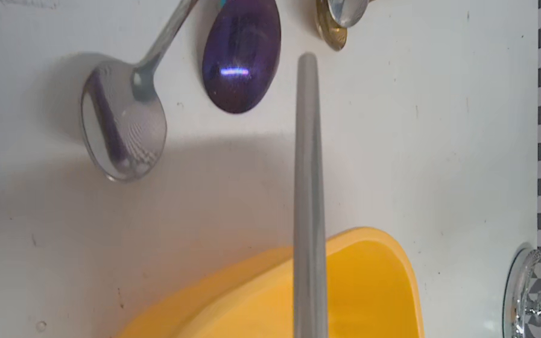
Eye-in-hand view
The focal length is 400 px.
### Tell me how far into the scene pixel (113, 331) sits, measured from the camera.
0.171 meters.

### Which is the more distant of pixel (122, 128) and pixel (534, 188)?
Pixel (534, 188).

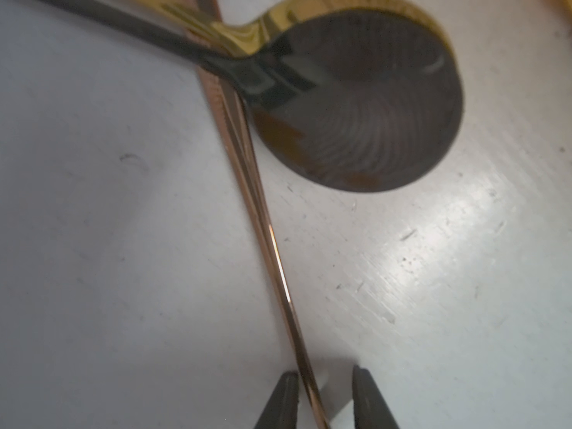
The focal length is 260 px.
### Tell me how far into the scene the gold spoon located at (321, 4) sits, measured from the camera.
0.068 meters.

